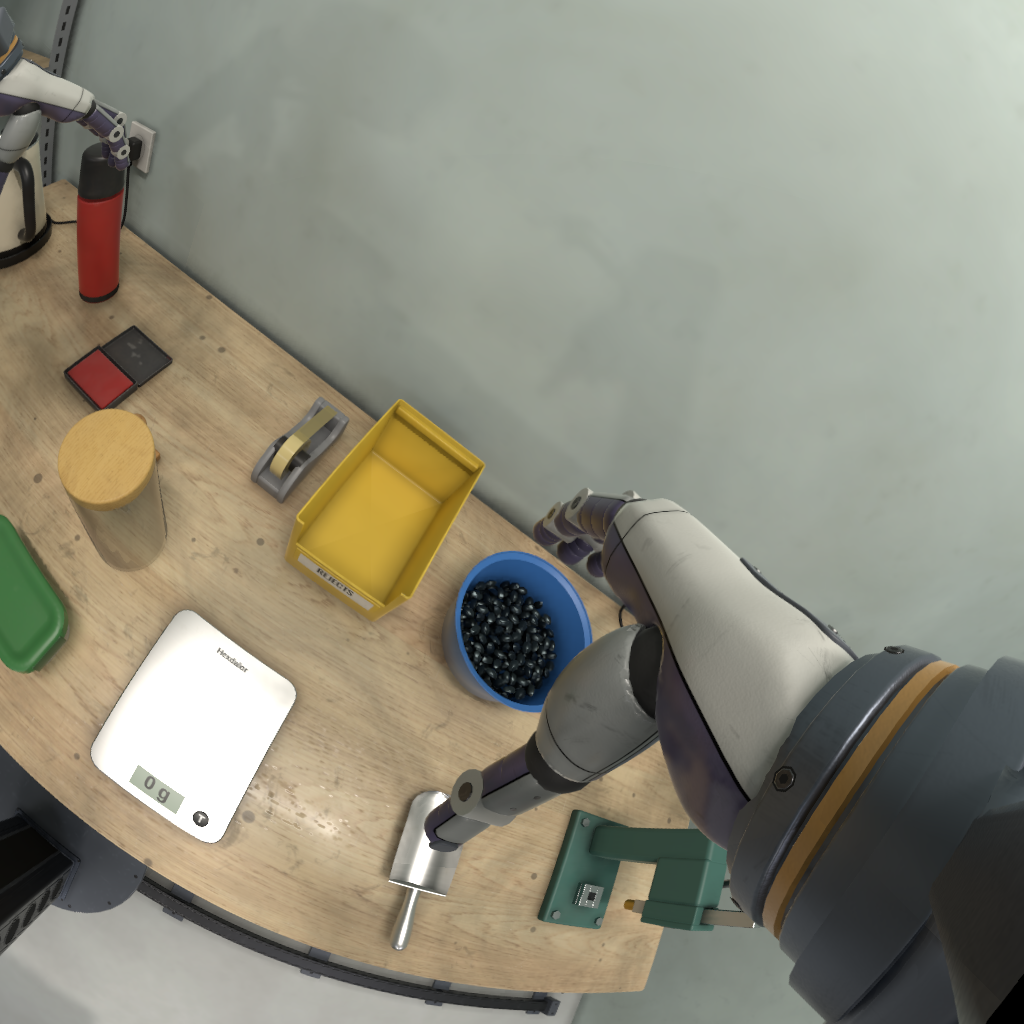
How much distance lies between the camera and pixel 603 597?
32.43 inches

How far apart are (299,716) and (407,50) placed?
0.766 meters

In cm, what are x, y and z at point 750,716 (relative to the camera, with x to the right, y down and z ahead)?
(3.9, 3.4, 6.3)

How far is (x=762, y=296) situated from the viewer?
40.3cm

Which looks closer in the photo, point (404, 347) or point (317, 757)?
point (317, 757)

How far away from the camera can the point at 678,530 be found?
114mm

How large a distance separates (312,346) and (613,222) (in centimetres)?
49.2

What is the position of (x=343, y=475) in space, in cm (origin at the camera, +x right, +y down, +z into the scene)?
(-21.8, -4.7, 56.0)

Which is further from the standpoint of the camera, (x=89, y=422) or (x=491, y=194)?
(x=491, y=194)

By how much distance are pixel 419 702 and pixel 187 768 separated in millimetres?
302

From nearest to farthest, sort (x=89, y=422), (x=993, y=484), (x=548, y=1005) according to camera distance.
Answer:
(x=89, y=422) < (x=993, y=484) < (x=548, y=1005)

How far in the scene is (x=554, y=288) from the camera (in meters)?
0.481

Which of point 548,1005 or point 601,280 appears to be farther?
point 548,1005

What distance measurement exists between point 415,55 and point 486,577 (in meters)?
0.683

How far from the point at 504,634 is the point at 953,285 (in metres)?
0.733

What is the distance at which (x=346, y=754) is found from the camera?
460 mm

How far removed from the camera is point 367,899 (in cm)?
37.7

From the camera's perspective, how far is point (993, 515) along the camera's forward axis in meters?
0.422

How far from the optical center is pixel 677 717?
7.4cm

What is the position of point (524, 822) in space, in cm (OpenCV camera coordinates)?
(1.7, 43.4, 53.5)

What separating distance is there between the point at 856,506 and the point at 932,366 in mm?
237

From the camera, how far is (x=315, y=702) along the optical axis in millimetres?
469

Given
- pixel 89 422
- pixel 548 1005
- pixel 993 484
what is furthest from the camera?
pixel 548 1005
